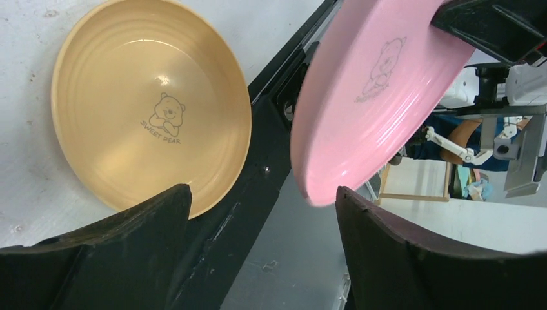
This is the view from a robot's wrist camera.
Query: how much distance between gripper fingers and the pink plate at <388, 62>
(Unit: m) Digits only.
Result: 0.118
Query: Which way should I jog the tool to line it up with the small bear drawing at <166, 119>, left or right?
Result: left
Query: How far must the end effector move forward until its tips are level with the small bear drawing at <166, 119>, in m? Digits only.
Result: 0.119
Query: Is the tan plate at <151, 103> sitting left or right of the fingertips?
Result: left
